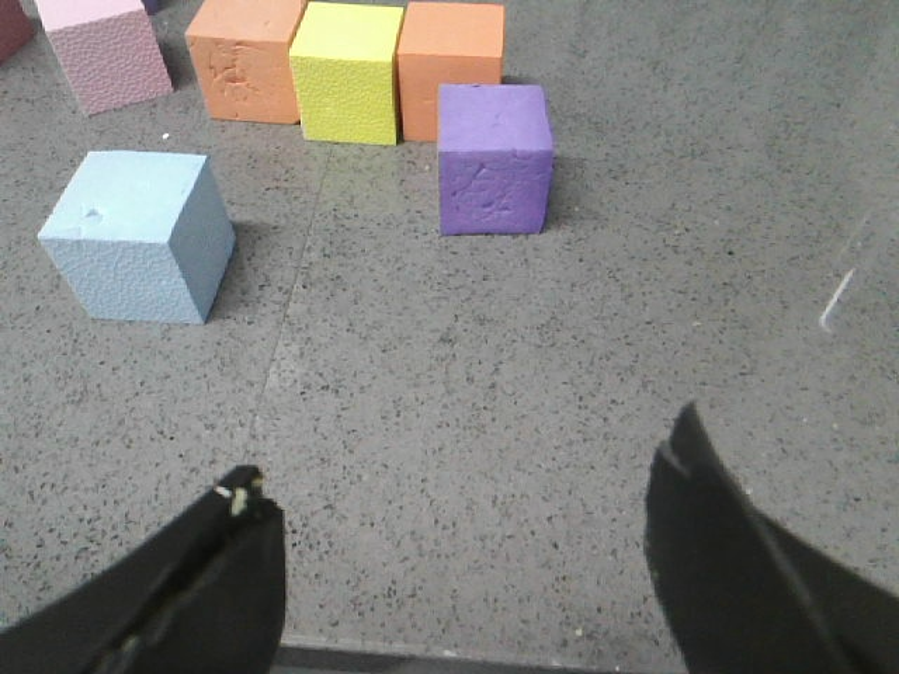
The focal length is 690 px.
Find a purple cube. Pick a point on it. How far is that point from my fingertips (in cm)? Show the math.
Where the fingertips would meet: pixel (462, 510), depth: about 11.7 cm
Purple cube: pixel (495, 146), depth: about 34.8 cm
Forward = object depth - fingertip depth = 34.8 - 11.7 = 23.1 cm
Right of the fingertips: about 2.2 cm
Down from the fingertips: about -11.9 cm
Distance = sqrt(forward^2 + right^2 + down^2) = sqrt(23.1^2 + 2.2^2 + (-11.9)^2) = 26.1 cm
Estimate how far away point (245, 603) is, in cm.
10.0
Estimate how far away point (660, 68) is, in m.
0.498
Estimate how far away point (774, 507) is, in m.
0.292
